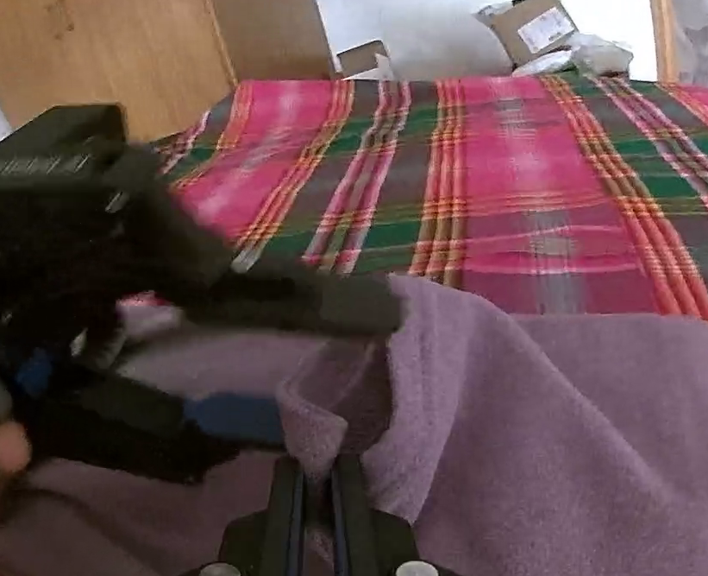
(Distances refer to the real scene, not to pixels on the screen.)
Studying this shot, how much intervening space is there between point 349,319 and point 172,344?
17.8 cm

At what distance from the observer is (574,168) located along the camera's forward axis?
37.1cm

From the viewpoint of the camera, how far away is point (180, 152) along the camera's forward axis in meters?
0.648

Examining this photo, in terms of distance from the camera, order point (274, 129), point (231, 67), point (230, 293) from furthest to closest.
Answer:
1. point (231, 67)
2. point (274, 129)
3. point (230, 293)

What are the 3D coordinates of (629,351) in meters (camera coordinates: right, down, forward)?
(0.104, 0.022, 0.180)

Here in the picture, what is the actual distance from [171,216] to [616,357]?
0.159 m

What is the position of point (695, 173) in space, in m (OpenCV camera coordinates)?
(0.254, -0.090, 0.329)

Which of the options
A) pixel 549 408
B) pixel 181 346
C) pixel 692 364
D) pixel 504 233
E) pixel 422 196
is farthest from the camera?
pixel 422 196

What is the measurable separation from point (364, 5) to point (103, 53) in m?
0.752

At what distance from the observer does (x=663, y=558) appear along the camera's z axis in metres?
0.112

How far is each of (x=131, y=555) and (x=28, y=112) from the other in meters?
1.517

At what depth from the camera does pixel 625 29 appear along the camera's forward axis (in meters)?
1.182

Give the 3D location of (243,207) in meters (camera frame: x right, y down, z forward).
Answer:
(-0.094, -0.070, 0.449)

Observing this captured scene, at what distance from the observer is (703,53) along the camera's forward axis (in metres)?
1.333

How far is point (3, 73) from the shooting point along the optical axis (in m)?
1.199

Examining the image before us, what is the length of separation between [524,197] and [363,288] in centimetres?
26.3

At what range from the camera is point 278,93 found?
27.26 inches

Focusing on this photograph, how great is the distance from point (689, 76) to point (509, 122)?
1422 millimetres

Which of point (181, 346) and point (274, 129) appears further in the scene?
point (274, 129)

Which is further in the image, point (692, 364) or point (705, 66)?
point (705, 66)

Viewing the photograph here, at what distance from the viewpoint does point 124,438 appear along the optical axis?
148 millimetres

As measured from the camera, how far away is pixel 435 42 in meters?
1.410

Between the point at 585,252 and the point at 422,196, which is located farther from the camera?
the point at 422,196
